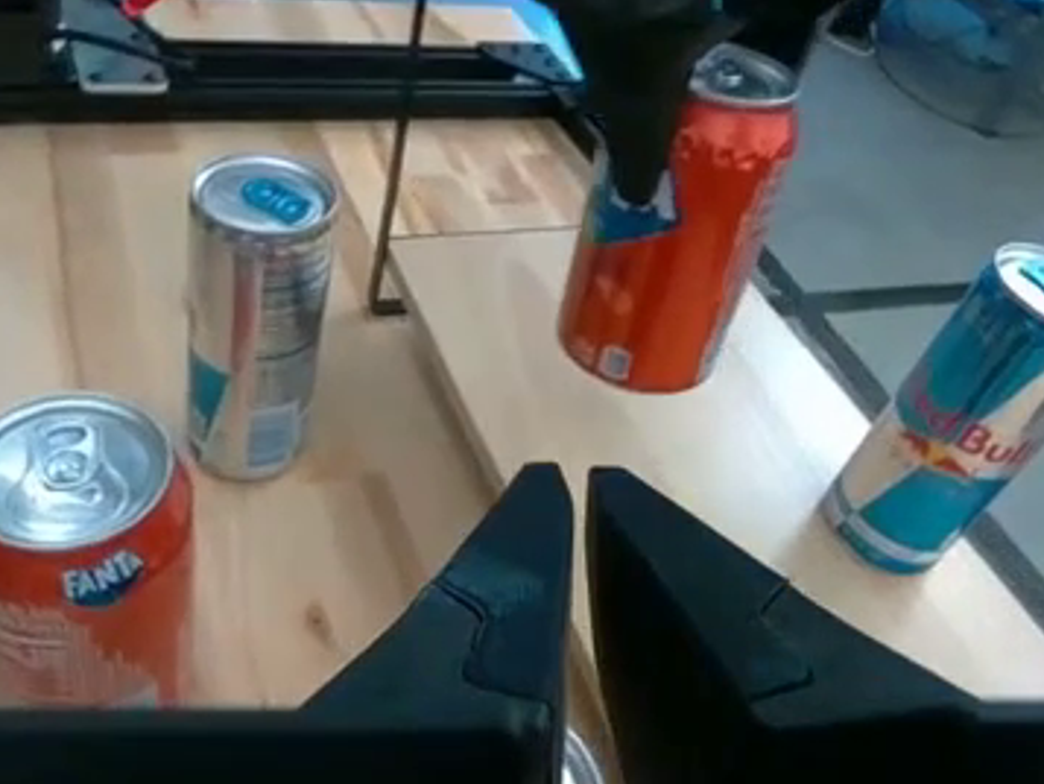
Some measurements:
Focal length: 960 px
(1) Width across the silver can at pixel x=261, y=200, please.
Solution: 0.049 meters
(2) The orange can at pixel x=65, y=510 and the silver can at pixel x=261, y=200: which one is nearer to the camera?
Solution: the orange can
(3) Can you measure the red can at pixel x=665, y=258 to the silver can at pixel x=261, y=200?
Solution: 0.145 meters
